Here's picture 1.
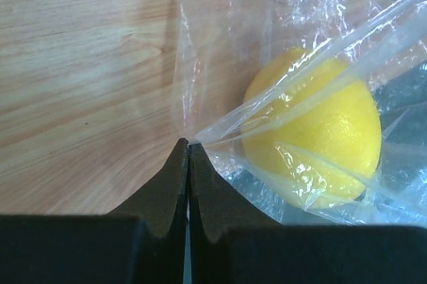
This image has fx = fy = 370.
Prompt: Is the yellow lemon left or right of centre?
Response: right

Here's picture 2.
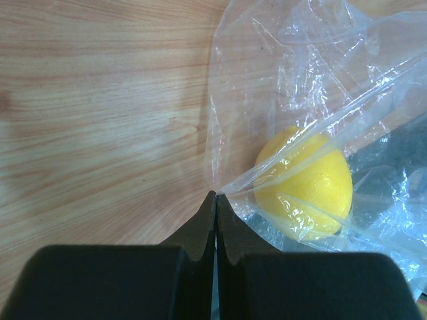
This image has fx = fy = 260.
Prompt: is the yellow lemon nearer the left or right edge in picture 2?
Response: right

